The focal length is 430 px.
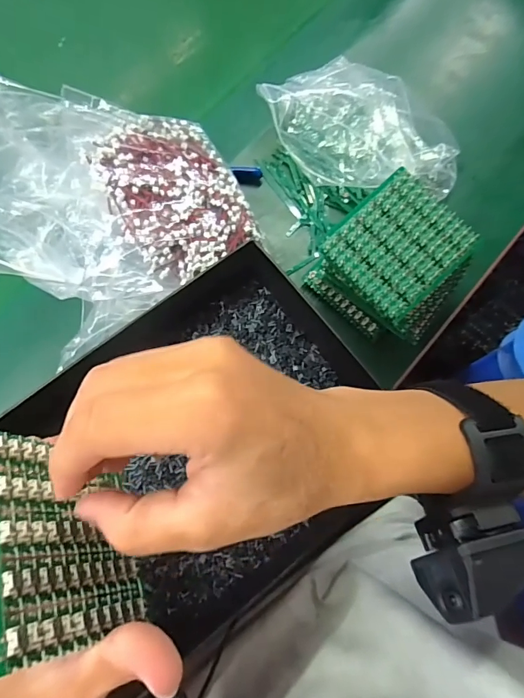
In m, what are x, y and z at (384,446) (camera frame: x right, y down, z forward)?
(0.050, 0.040, 0.176)

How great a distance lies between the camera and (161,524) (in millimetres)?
154

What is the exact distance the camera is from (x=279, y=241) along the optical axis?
390 mm

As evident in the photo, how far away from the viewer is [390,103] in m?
0.406

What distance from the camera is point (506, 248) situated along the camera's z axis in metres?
0.389

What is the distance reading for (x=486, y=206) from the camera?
1.381 feet

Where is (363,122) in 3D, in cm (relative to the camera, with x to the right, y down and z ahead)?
(9.5, -21.3, 40.2)

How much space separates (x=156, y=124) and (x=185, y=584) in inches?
13.62

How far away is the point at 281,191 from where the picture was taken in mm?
402

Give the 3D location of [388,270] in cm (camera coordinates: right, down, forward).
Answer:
(9.2, -5.7, 31.0)

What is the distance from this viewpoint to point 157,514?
0.512 ft

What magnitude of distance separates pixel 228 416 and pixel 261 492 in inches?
1.38

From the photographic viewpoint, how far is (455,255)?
309 millimetres

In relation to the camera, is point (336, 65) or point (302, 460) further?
point (336, 65)

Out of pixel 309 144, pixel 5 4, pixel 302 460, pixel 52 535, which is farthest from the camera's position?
pixel 5 4

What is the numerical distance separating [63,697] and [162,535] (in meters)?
0.085

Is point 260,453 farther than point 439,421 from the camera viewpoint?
No

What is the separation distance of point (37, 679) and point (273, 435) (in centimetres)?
14.4

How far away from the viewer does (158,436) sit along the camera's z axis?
13.6 cm

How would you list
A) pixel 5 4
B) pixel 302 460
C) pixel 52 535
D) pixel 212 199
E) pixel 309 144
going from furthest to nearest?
pixel 5 4, pixel 309 144, pixel 212 199, pixel 52 535, pixel 302 460

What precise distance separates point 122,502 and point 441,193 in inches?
14.57

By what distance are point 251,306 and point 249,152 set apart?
179mm

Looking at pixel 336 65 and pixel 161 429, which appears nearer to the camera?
pixel 161 429
